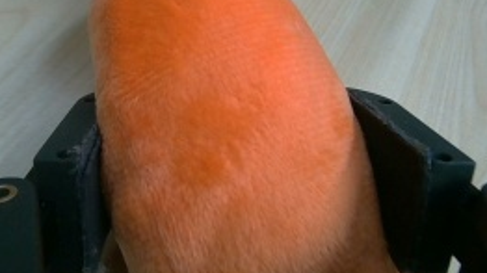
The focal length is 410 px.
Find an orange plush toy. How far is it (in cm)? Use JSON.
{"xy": [236, 173], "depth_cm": 6.9}
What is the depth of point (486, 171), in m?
0.162
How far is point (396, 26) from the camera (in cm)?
18.9
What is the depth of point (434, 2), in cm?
20.7
